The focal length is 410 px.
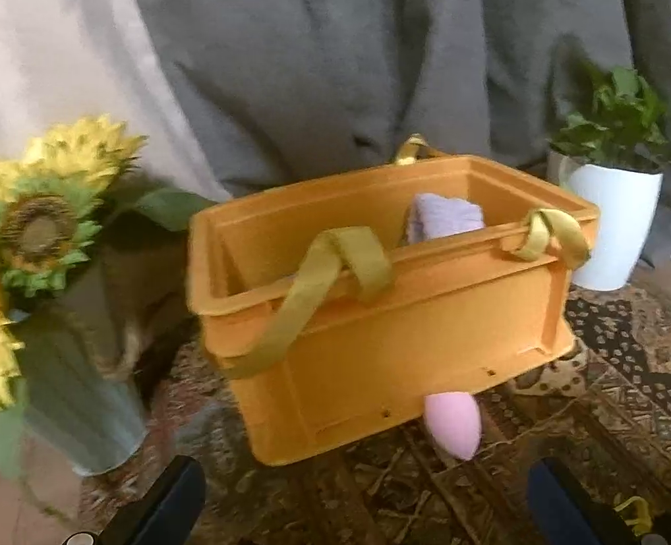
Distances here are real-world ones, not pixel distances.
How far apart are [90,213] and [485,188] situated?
13.47 inches

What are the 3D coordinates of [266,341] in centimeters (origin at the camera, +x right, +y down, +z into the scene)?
(-3.6, 3.6, 20.8)

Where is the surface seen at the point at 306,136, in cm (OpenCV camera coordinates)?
(-3.0, -13.7, 39.0)

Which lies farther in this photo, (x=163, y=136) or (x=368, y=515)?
(x=163, y=136)

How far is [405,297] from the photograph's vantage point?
0.755 feet

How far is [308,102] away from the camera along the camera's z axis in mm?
366

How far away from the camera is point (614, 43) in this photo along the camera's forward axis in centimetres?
34.6

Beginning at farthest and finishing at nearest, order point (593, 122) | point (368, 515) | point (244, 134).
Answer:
point (244, 134) → point (593, 122) → point (368, 515)

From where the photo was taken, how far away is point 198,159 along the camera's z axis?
0.43m

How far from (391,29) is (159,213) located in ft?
0.97

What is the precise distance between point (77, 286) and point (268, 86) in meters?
0.24

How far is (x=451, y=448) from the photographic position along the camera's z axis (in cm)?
24.6

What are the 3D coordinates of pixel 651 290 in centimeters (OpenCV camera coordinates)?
(39.1, 0.4, 39.3)

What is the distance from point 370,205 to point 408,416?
0.20 metres

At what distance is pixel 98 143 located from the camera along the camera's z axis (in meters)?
0.25

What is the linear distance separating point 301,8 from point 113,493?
44.2 cm

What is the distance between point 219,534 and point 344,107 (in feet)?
1.30

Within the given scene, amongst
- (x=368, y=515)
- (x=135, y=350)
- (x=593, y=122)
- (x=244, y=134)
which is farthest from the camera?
(x=244, y=134)

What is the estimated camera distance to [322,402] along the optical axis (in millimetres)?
265

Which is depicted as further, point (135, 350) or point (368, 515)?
point (135, 350)

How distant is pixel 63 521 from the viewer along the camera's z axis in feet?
0.77

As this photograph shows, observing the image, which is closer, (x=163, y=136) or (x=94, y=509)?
(x=94, y=509)

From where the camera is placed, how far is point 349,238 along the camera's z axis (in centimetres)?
21.0
